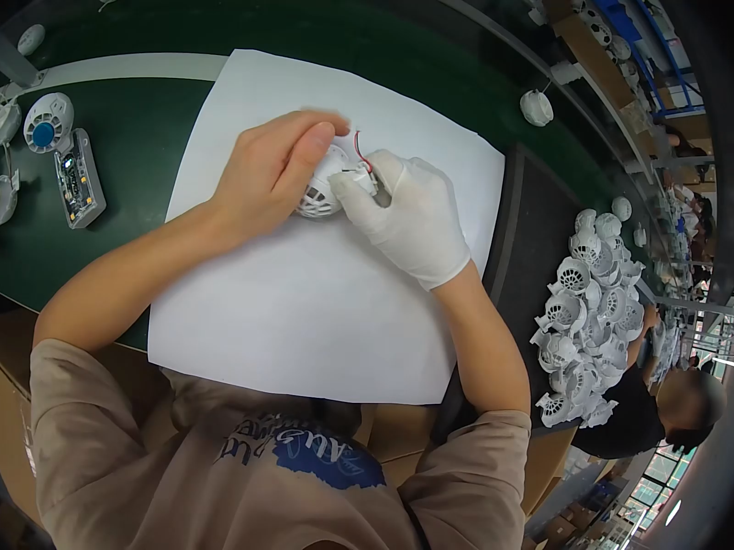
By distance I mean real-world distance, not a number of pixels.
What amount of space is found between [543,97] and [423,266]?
0.403m

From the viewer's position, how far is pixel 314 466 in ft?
0.702

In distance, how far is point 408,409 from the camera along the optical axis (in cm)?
38.4

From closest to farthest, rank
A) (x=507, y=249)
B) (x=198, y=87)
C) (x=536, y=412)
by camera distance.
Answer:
(x=198, y=87)
(x=507, y=249)
(x=536, y=412)

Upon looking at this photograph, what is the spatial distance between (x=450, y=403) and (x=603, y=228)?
0.417m

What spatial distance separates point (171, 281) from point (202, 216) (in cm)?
6.6

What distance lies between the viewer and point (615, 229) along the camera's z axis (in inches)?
14.28

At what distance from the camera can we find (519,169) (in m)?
0.325

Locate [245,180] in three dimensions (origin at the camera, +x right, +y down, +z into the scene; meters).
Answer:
(-0.081, -0.065, 0.171)

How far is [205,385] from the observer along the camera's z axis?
0.380 m

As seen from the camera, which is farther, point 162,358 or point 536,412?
point 536,412

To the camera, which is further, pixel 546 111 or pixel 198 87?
pixel 546 111

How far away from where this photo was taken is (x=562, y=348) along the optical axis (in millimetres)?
331

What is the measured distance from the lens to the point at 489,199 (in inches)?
13.39

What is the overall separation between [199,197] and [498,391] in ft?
1.195

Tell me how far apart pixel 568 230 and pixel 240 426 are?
1.885ft

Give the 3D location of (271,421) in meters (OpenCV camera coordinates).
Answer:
(-0.116, 0.182, 0.303)

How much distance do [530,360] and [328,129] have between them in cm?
42.5

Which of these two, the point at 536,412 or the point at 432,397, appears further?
the point at 536,412

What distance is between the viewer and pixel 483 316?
26.1 cm

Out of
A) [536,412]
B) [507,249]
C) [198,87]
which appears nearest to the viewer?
[198,87]

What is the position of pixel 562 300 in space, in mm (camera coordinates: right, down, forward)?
(329, 40, 389)

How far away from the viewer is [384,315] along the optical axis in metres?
0.301
